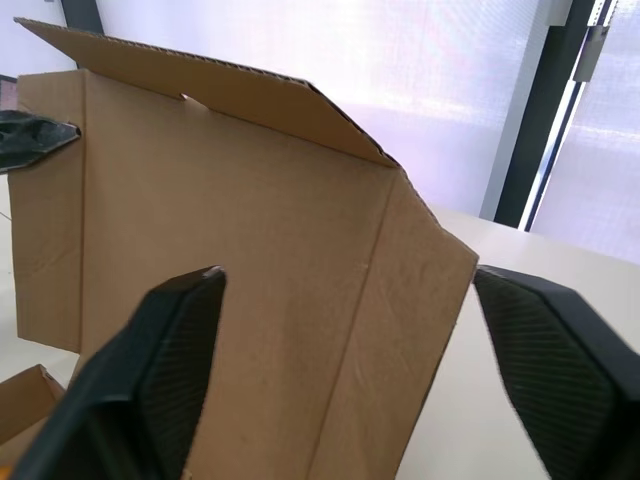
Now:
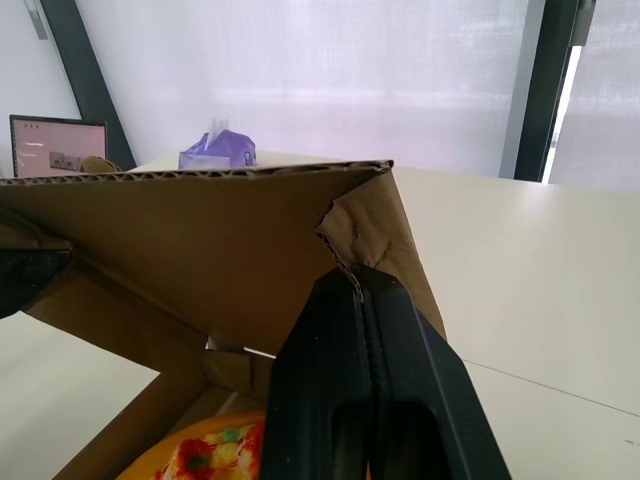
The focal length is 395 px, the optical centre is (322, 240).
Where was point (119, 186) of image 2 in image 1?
on the gripper
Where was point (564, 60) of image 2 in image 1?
[564, 92]
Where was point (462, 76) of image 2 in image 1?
[455, 96]
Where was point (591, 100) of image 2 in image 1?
[590, 142]
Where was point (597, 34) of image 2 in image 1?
[604, 70]
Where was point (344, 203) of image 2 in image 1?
moved
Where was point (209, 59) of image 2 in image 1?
[204, 42]
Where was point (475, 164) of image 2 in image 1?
[459, 193]
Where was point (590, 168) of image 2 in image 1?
[581, 217]
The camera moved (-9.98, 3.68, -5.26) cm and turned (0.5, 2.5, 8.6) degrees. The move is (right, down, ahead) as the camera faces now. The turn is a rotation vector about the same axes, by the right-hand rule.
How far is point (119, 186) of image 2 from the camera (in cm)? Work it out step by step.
Match in image 1: it moves with the camera, so can't triangulate
Depth by eye ≈ 9.9 cm
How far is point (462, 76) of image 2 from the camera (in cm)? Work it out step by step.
Match in image 1: (455, 96)
Lens distortion: small
Corrected for the turn = (455, 96) rotated by (-0.5, -2.5, -8.6) degrees = (413, 85)
Disparity in x = 413 - 462 = -49 px
Pixels from centre = 413 - 322 = 91 px
Depth = (focal length · move right - pixels from centre · move ahead) / disparity = (395 · (-9.98) - 91 · (-5.26)) / (-49) = (-3942.1 - (-478.66)) / (-49) = -3463.44 / (-49) = 70.7 cm
